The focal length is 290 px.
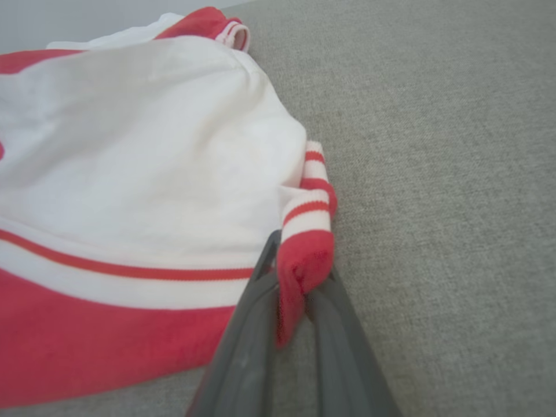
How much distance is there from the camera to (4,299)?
10.6cm

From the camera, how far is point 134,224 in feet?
0.36

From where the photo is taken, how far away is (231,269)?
0.10 m

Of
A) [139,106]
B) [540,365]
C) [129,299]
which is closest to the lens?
[540,365]

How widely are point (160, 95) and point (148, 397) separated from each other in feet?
0.39

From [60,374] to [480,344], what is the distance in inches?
4.99

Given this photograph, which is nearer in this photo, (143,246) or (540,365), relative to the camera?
(540,365)

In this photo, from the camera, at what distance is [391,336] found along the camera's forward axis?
0.269 feet

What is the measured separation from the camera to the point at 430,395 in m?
0.07

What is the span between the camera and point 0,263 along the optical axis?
0.11m

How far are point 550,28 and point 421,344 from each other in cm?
19.8

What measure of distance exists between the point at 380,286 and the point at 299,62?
0.433 ft

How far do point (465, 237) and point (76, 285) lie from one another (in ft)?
0.45

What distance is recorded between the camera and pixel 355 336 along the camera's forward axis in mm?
61

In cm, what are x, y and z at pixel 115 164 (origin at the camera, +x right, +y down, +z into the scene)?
(-6.7, -1.8, 12.4)

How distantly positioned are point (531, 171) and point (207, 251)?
123 mm

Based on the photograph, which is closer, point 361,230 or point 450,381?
point 450,381

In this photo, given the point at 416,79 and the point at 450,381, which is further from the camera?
the point at 416,79

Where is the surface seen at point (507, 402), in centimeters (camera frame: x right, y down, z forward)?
(6.1, 5.2, 6.9)

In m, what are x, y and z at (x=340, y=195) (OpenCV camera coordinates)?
(0.024, -0.005, 0.108)

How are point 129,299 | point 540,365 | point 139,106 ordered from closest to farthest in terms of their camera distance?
point 540,365 → point 129,299 → point 139,106

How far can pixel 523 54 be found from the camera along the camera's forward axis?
0.441 feet

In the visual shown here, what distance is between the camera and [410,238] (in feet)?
0.31
